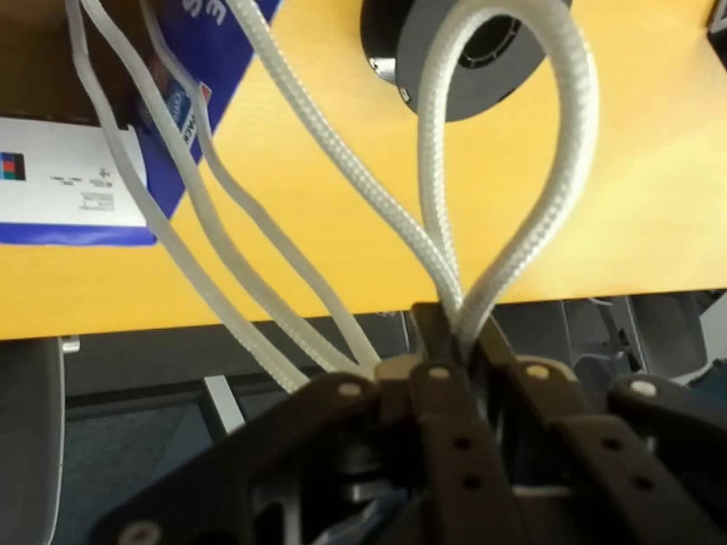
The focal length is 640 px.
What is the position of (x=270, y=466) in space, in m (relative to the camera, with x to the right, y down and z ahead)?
(-0.015, 0.030, 0.099)

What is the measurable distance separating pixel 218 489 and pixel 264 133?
59.3 centimetres

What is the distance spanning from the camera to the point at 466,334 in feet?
0.503

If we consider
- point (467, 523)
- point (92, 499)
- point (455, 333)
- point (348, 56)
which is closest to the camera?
point (467, 523)

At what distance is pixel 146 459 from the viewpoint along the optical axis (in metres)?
2.763

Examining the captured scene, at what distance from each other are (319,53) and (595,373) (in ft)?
5.222

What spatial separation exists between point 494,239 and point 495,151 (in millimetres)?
203

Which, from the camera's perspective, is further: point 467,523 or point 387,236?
point 387,236

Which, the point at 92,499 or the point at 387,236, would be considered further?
the point at 92,499

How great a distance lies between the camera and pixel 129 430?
253.6cm

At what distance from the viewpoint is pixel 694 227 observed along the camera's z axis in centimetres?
142.3

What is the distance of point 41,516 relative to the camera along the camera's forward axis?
2.116 ft

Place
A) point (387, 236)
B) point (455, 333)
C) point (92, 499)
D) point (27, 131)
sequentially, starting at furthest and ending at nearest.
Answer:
point (92, 499), point (387, 236), point (27, 131), point (455, 333)

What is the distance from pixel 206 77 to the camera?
0.340 metres

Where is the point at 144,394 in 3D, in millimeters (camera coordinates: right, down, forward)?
(-842, 469, 2426)

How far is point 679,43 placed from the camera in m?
0.912

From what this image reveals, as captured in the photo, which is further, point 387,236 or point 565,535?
point 387,236

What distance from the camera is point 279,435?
10.6 centimetres

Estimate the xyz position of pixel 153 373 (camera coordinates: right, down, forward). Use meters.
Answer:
(-0.794, 0.384, 2.392)

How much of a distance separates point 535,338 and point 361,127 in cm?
75.5

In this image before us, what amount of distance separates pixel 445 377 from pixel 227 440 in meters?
0.045

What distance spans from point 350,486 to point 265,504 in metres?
0.026

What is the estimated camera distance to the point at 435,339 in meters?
0.149
